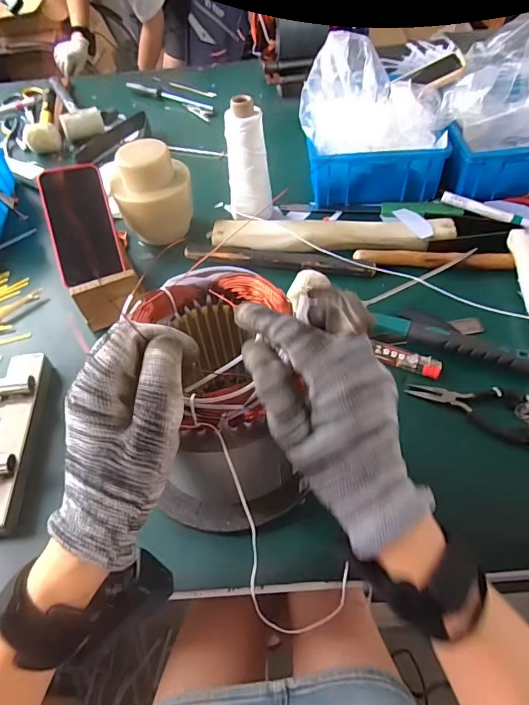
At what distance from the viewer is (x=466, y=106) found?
24.22 inches

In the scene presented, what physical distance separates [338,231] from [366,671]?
0.536m

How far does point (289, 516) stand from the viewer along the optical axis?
401mm

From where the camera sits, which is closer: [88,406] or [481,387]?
[88,406]

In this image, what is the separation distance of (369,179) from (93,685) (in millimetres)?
1107

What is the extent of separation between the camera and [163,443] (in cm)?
22.5

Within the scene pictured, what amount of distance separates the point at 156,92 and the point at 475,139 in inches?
26.89

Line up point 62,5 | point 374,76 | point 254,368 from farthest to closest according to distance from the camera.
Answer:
point 62,5 > point 374,76 > point 254,368

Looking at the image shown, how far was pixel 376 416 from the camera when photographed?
24.9cm

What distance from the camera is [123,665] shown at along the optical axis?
0.935 metres

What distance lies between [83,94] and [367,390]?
3.643 feet

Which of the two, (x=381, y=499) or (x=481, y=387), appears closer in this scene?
(x=381, y=499)

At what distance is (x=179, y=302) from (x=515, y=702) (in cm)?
32.7

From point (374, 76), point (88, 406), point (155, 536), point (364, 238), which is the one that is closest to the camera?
point (88, 406)

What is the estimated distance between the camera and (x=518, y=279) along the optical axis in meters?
0.532

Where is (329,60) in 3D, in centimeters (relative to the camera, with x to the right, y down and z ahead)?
(9.2, -41.1, 61.5)

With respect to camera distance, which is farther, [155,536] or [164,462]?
[155,536]

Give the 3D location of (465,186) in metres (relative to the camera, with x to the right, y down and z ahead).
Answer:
(0.295, -0.243, 0.640)

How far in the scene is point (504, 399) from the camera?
45.1 cm

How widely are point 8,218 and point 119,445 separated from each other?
0.657 m

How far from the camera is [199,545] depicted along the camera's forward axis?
401mm

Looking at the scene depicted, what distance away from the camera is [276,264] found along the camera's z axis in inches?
23.97

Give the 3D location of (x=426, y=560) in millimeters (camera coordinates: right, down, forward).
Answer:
(90, 116, 243)
